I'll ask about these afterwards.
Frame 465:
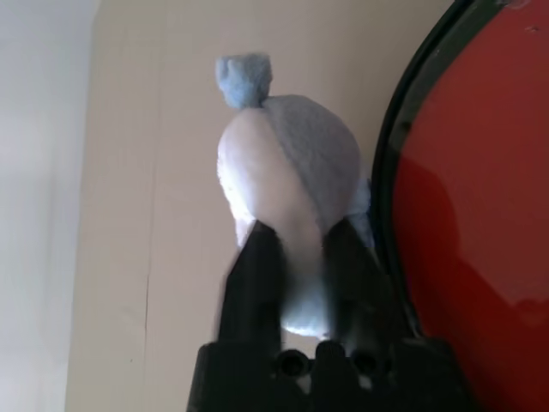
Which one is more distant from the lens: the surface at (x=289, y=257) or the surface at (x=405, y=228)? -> The surface at (x=405, y=228).
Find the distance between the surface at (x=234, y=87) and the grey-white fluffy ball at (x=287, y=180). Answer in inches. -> 1.7 inches.
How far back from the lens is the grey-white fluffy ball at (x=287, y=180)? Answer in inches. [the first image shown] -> 4.3 inches.
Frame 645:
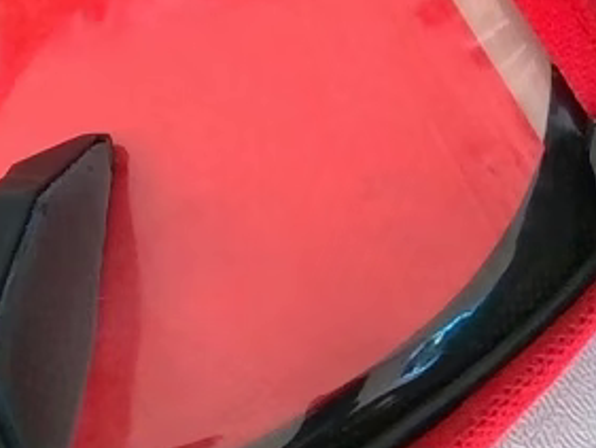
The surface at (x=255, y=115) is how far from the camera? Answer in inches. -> 5.3 inches.
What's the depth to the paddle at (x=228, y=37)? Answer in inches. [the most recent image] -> 5.5 inches.
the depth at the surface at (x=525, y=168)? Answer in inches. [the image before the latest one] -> 4.4 inches.
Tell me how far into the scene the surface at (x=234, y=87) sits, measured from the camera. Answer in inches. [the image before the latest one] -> 4.8 inches.
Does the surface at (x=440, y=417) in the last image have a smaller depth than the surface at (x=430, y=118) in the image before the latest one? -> Yes.
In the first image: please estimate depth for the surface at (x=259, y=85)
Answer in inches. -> 4.9 inches.
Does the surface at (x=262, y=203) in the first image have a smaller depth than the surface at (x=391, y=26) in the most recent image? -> Yes.
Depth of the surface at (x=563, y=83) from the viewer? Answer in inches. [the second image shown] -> 5.2 inches.
